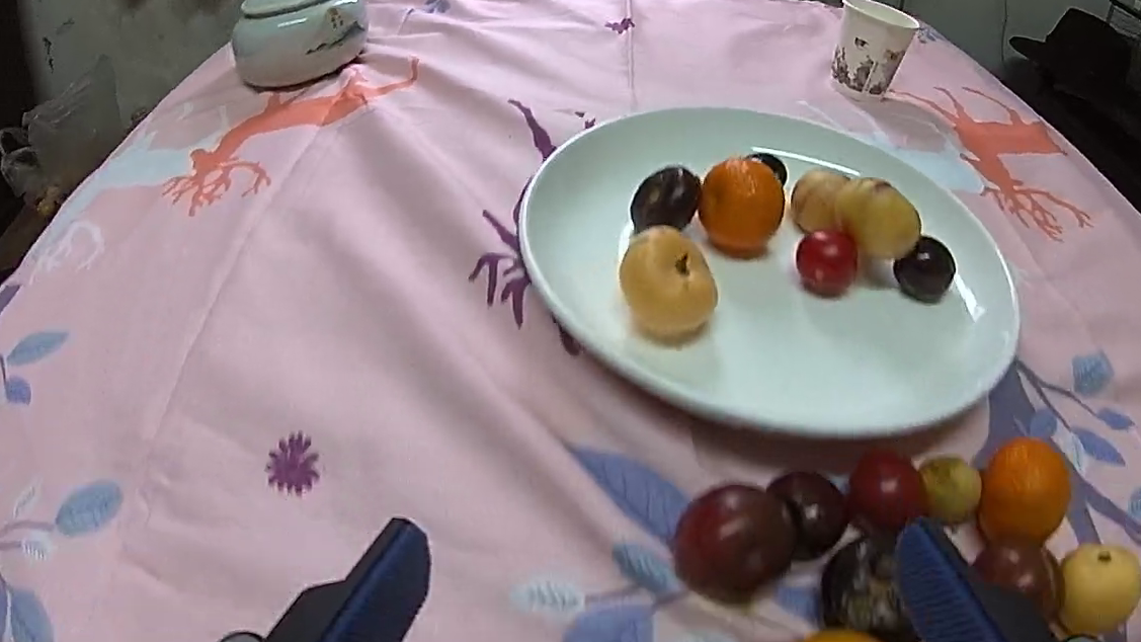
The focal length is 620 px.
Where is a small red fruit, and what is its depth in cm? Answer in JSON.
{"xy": [825, 257], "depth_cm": 29.1}
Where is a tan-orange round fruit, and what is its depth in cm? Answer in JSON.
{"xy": [1028, 477], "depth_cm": 20.1}
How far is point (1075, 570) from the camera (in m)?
0.187
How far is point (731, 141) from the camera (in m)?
0.381
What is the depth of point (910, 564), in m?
0.103
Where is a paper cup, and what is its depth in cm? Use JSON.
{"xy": [876, 33], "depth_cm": 45.3}
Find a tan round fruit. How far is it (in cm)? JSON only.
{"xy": [668, 286], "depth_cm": 26.0}
